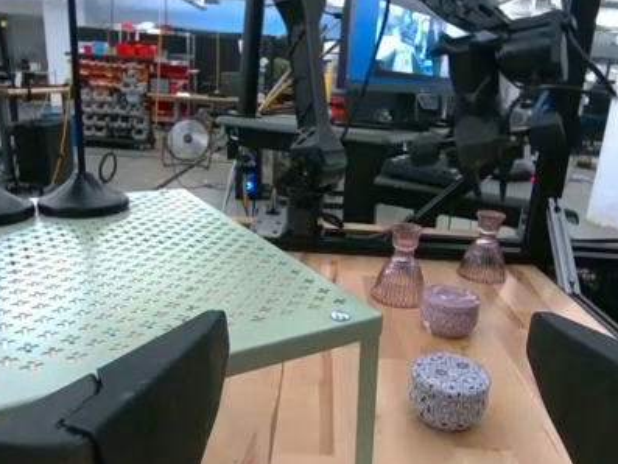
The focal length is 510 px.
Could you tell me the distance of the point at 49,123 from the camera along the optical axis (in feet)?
11.114

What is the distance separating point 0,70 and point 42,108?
1.459ft

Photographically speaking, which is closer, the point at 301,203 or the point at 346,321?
the point at 346,321

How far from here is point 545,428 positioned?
1.240ft

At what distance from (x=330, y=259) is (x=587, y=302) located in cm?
34.1

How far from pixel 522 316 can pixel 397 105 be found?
2.307 feet

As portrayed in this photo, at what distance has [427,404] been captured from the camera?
373mm

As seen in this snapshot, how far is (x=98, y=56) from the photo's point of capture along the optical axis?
4069 millimetres

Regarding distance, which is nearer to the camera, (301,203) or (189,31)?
(301,203)

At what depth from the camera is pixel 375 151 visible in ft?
3.468

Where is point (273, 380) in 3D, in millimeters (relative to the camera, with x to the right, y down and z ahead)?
(-29, 123, 415)

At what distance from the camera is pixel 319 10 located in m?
0.648

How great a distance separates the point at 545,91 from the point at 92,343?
0.692 m

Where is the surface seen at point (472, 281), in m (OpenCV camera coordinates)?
(0.228, 0.068, 0.688)

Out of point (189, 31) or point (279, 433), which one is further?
point (189, 31)

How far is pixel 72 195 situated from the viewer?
327mm

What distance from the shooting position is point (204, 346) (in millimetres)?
92

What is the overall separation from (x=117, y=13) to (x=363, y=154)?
151.62 inches

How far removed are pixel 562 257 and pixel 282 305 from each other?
581 mm

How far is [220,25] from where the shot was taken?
411.3cm

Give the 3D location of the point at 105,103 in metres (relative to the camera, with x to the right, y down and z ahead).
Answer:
(-1.631, -1.029, 4.153)

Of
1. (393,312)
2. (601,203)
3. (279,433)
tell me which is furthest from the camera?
(601,203)

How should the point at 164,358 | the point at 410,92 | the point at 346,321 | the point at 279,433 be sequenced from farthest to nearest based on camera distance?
the point at 410,92
the point at 279,433
the point at 346,321
the point at 164,358
